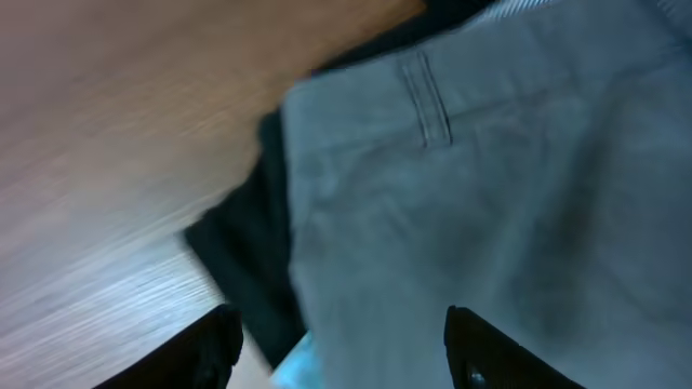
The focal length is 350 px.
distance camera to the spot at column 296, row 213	17.1 centimeters
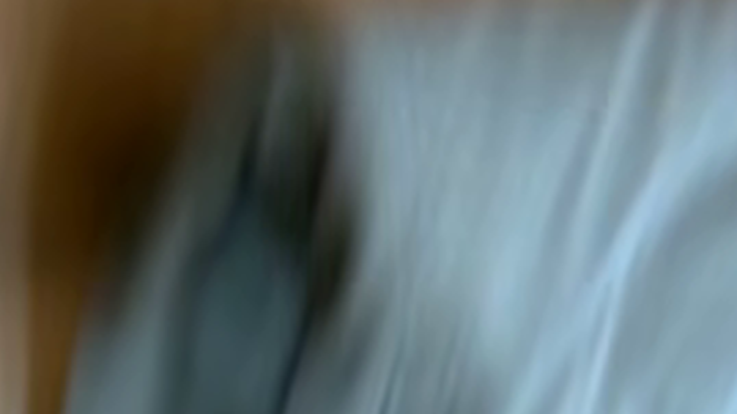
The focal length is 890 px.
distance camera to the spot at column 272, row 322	16.0 centimeters
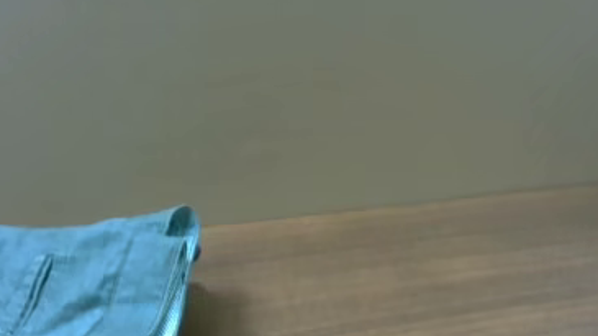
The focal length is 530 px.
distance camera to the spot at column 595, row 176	69.7 centimeters
